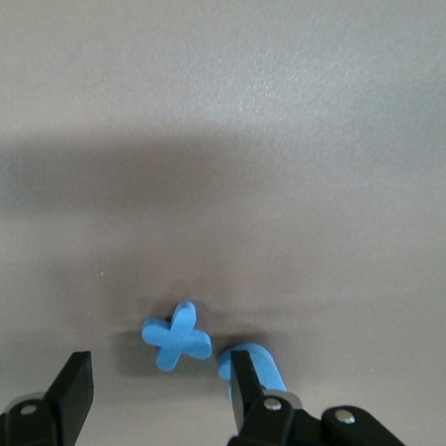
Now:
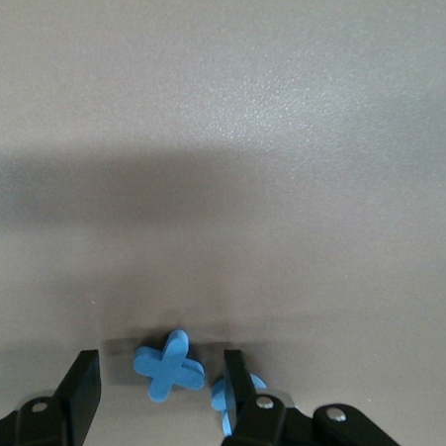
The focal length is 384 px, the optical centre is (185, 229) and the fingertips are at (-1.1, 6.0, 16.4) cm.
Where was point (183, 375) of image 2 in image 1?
[191, 344]
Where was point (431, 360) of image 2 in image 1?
[434, 349]
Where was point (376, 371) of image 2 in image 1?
[379, 358]
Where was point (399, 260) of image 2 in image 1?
[401, 250]
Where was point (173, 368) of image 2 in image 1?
[181, 337]
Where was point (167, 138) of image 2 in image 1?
[170, 124]
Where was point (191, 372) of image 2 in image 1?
[198, 341]
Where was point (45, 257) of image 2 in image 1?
[49, 241]
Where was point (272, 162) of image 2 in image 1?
[275, 148]
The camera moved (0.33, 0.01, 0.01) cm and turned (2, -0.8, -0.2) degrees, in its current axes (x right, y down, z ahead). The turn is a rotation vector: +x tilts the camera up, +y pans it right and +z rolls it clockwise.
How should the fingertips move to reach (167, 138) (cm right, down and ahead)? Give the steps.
Match in image 1: (170, 124)
Lens distortion: small
Corrected for the turn = (170, 124) rotated by (-2, 0.8, 0.2) degrees = (176, 138)
Shift in x = 176 - 167 = 9 px, too small to triangulate
Depth ~ 14.4 cm
Right of the camera = (x - centre x) * depth / focal length = (167 - 185) * 14.4 / 384 = -0.7 cm
Down from the camera = (y - centre y) * depth / focal length = (138 - 229) * 14.4 / 384 = -3.4 cm
From the fingertips = (right, down, depth) - fingertips = (-0.7, -3.4, 14.4) - (-1.1, 6.0, 16.4) = (0.4, -9.4, -2.0) cm
Would the fingertips close on that exact spot? no
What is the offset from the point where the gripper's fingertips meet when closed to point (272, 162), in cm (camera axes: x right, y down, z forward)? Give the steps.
Match in image 1: (275, 148)
Lens distortion: small
Corrected for the turn = (275, 148) rotated by (-2, 0.8, 0.2) degrees = (280, 162)
Shift in x = 280 - 272 = 8 px, too small to triangulate
Depth ~ 14.5 cm
Right of the camera = (x - centre x) * depth / focal length = (272 - 185) * 14.5 / 384 = 3.3 cm
Down from the camera = (y - centre y) * depth / focal length = (162 - 229) * 14.5 / 384 = -2.5 cm
From the fingertips = (right, down, depth) - fingertips = (3.3, -2.5, 14.5) - (-1.1, 6.0, 16.4) = (4.4, -8.5, -1.9) cm
Would the fingertips close on that exact spot? no
